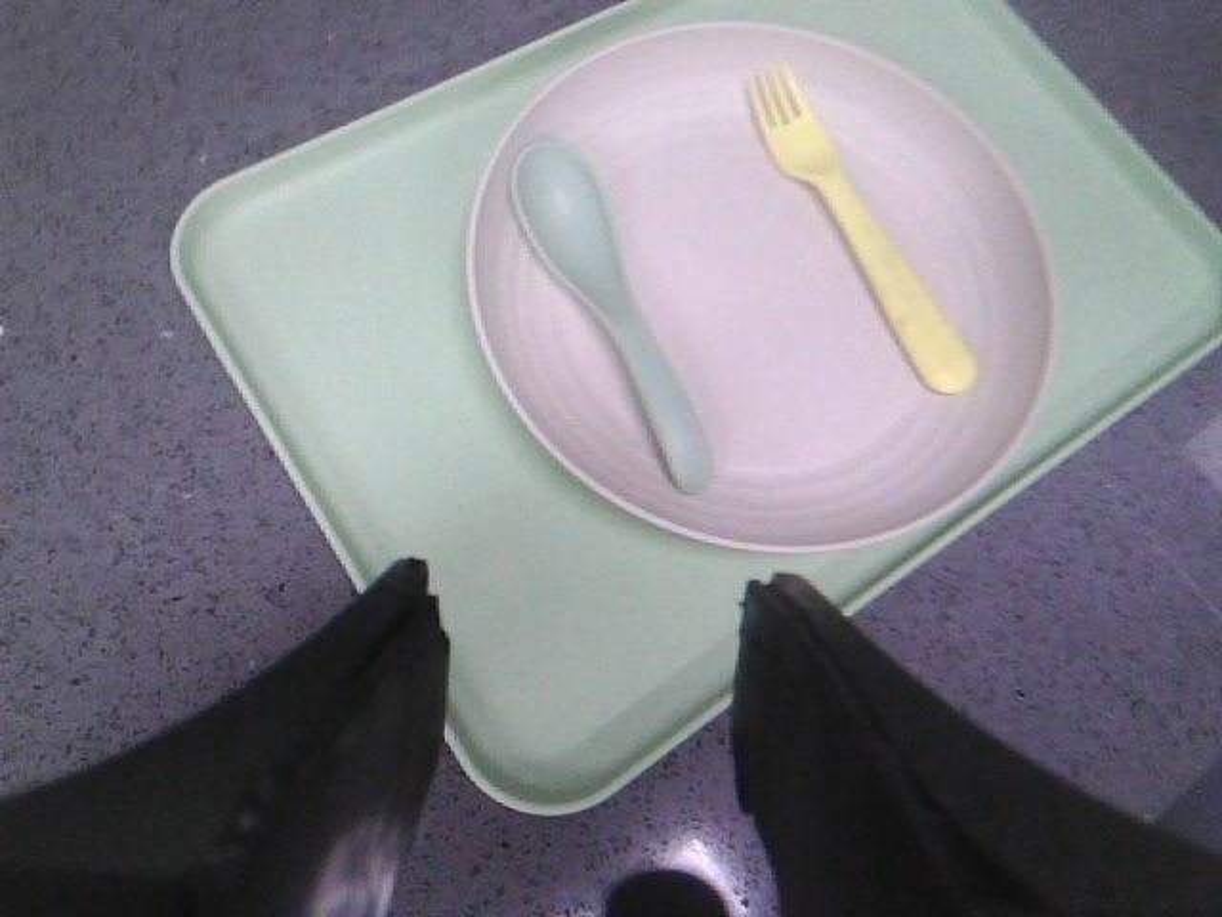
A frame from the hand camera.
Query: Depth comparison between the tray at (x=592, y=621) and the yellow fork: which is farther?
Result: the yellow fork
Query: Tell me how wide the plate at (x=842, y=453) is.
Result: 21.8 centimeters
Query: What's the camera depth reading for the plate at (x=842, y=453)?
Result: 35.2 centimeters
